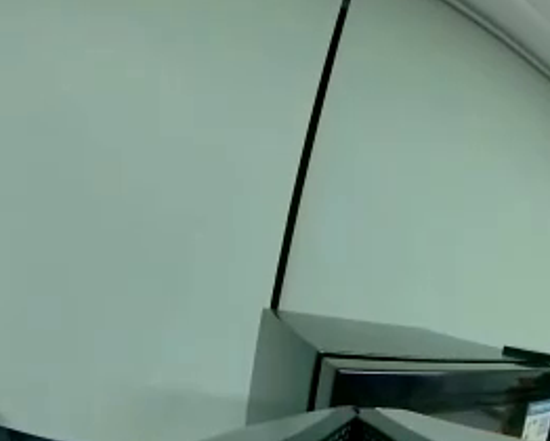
i need the depth for the spot at column 410, row 261
(in inches) 41.5 in.
The spot at column 525, row 292 is less than 30 in from camera, true? No.
Could you tell me how far apart the spot at column 525, row 292 and the spot at column 385, row 311 really are? (in inches) 30.5 in.
Given the spot at column 160, row 404 and the spot at column 439, row 135, return the one farther from the camera. The spot at column 439, row 135.
